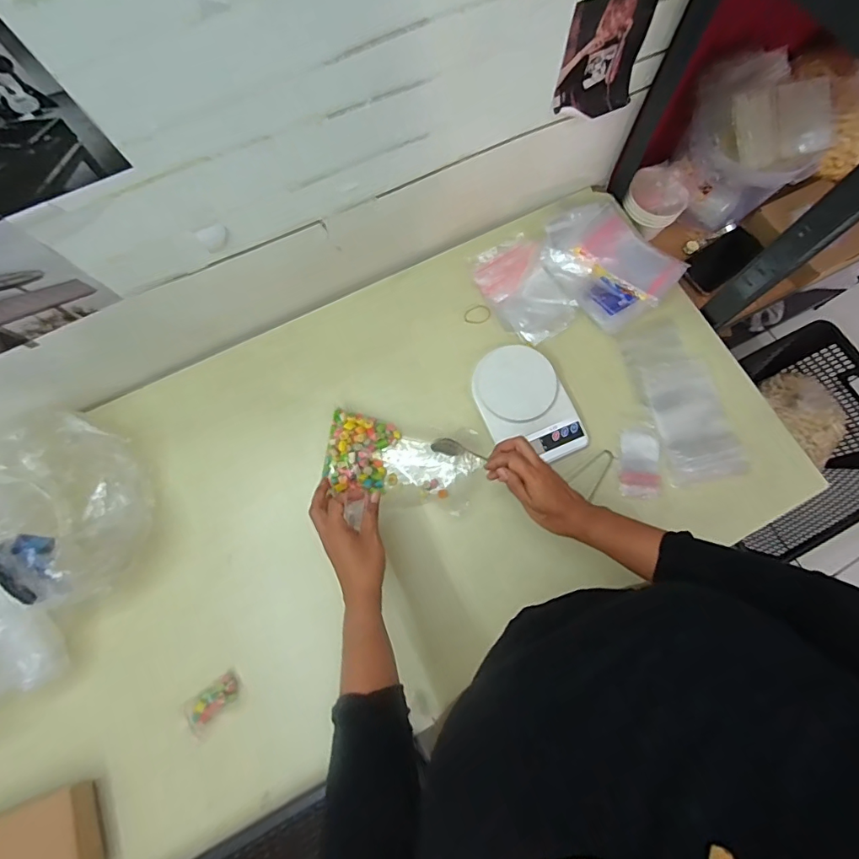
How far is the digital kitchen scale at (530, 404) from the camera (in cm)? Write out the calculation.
Edges: (497, 348), (554, 462)
Physical size ≈ 18.9 cm
Size in pixels = √((554 − 497)² + (462 − 348)²) = 127 px
Focal length ≈ 470 px
Distance from the camera = focal length × physical size ÷ size in pixels = 470 × 18.9 ÷ 127 = 69.9 cm
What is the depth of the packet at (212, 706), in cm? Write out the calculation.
Edges: (186, 724), (238, 676)
Physical size ≈ 8.8 cm
Size in pixels = √((238 − 186)² + (724 − 676)²) = 71 px
Distance from the camera = focal length × physical size ÷ size in pixels = 470 × 8.8 ÷ 71 = 58.3 cm
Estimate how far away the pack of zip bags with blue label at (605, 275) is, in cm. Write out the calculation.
Edges: (561, 214), (653, 307)
Physical size ≈ 21.2 cm
Size in pixels = √((653 − 561)² + (307 − 214)²) = 131 px
Distance from the camera = focal length × physical size ÷ size in pixels = 470 × 21.2 ÷ 131 = 76.1 cm
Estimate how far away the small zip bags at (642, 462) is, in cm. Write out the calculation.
Edges: (637, 427), (641, 498)
Physical size ≈ 10.2 cm
Size in pixels = √((641 − 637)² + (498 − 427)²) = 71 px
Distance from the camera = focal length × physical size ÷ size in pixels = 470 × 10.2 ÷ 71 = 67.5 cm
